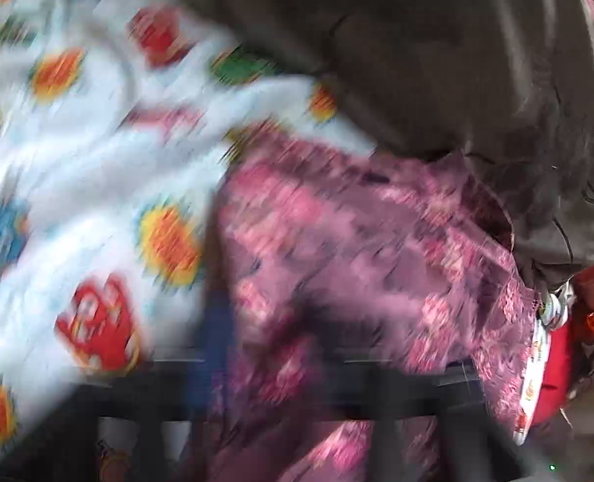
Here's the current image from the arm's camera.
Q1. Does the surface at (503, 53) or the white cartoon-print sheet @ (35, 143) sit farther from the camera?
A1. surface at (503, 53)

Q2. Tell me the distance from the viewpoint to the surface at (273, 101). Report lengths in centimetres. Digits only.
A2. 18.1

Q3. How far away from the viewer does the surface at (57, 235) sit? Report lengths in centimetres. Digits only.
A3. 11.1

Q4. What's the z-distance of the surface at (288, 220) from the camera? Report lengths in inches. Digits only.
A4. 6.1

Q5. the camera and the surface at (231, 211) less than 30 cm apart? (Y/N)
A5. Y.

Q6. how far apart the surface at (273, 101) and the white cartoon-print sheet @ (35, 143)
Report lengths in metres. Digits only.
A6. 0.148

